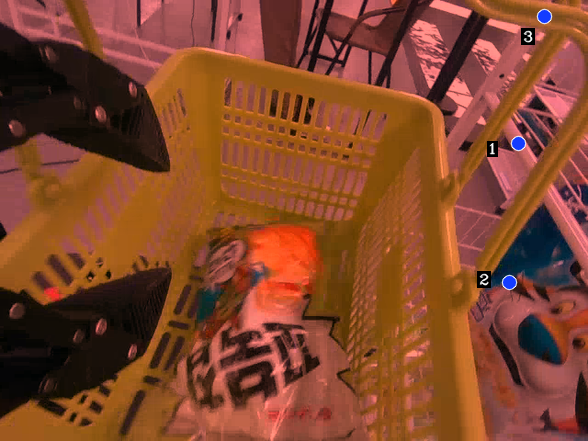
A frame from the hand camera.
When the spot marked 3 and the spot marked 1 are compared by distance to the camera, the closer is the spot marked 3.
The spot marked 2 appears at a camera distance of 45.3cm.
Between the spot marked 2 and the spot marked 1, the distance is 20.0cm.
